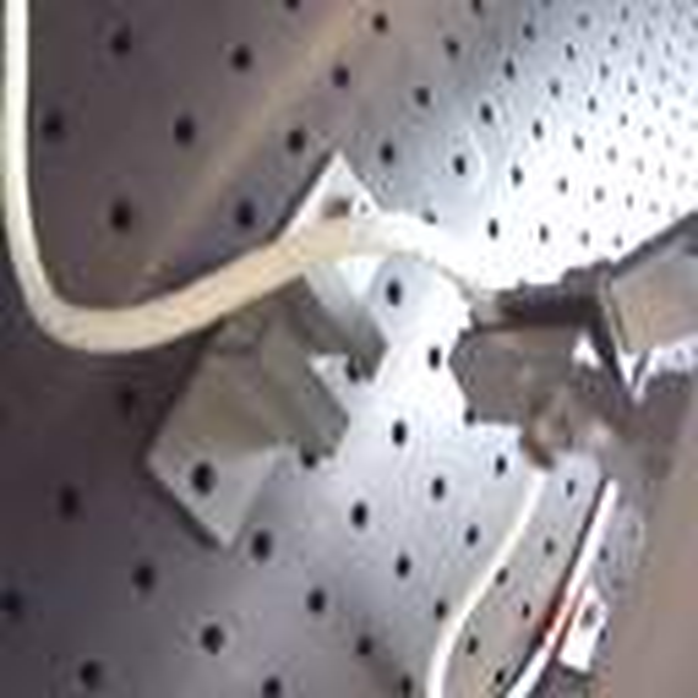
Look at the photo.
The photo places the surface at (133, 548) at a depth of 137 millimeters.
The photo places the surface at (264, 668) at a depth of 159 millimeters.
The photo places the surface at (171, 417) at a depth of 140 millimeters.
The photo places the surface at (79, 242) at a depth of 128 millimeters.
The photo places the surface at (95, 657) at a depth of 129 millimeters.
